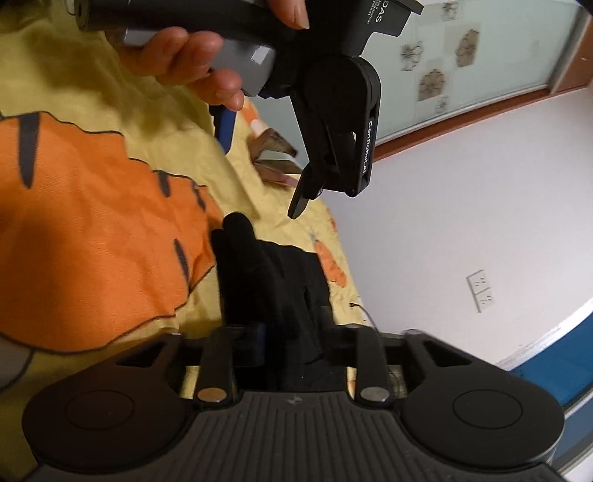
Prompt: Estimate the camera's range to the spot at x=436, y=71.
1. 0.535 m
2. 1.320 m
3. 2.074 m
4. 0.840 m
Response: 4

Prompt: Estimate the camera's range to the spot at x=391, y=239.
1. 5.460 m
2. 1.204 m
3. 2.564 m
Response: 2

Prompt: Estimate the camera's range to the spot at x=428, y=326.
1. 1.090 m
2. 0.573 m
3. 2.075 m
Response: 1

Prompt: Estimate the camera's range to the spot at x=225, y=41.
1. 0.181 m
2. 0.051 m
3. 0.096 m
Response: 3

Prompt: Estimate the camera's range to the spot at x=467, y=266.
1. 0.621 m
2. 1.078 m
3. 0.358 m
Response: 2

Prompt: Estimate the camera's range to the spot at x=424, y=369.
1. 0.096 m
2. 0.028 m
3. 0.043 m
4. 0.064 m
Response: 4

